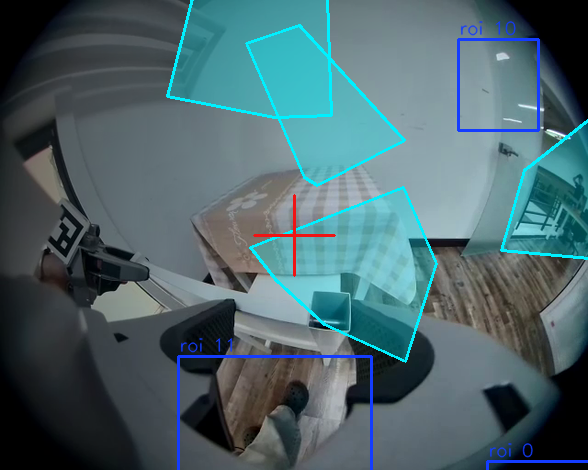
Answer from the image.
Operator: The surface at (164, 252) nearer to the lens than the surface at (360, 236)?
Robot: no
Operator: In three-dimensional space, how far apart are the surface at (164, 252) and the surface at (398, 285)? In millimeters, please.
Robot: 1285 millimeters
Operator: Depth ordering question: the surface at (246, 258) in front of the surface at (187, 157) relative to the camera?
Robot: yes
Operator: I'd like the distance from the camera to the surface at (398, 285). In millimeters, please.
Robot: 371 millimeters
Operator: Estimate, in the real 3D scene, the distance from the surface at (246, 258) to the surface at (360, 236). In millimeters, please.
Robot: 456 millimeters
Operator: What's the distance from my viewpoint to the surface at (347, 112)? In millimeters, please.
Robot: 653 millimeters
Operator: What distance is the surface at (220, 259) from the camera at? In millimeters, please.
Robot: 709 millimeters
